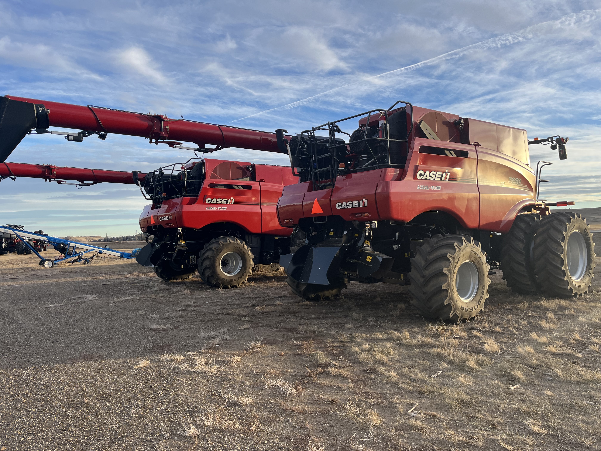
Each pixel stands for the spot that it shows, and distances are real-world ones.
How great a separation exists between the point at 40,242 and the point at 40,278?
16.6 m

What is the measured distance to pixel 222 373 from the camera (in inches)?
161

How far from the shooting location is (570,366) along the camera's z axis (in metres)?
3.96

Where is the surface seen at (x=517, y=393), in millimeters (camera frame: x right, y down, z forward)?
(1766, 1367, 3420)

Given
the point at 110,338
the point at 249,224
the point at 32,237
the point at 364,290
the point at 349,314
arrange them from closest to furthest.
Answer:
1. the point at 110,338
2. the point at 349,314
3. the point at 364,290
4. the point at 249,224
5. the point at 32,237

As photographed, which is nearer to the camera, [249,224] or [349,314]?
[349,314]

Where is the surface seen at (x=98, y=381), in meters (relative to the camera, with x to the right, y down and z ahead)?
(-1.90, 1.46, 3.94)

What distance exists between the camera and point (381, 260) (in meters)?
5.90

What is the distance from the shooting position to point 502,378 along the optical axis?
3768 mm

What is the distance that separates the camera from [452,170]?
6.43 m

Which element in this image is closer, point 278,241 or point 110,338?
point 110,338

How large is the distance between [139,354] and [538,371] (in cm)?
418

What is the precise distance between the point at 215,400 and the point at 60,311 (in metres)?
5.87

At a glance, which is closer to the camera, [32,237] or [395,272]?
[395,272]

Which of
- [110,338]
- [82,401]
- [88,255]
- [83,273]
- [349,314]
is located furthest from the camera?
[88,255]

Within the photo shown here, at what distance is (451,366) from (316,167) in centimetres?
401

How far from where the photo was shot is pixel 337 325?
6.05 meters

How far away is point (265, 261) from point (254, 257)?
0.35 metres

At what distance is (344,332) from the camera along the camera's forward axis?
18.4 ft

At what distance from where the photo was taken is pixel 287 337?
549 centimetres

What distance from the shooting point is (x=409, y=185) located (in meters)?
5.82

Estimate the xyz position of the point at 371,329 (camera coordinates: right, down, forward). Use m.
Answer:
(0.97, 1.42, 5.75)

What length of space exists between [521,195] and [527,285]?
1676 mm
